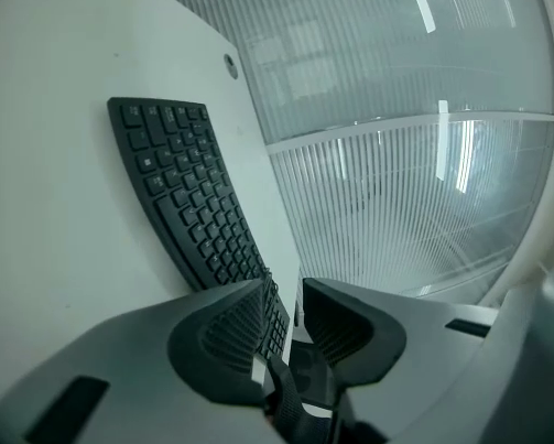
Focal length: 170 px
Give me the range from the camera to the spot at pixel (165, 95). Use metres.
Approximately 0.132 m.

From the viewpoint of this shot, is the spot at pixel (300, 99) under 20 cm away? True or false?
False.

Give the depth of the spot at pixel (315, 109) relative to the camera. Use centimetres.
Approximately 39.4 cm.

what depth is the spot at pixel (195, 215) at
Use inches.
Approximately 5.9 in.

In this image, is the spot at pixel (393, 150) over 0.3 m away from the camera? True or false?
True.

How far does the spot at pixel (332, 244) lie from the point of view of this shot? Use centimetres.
Approximately 67.0 cm.

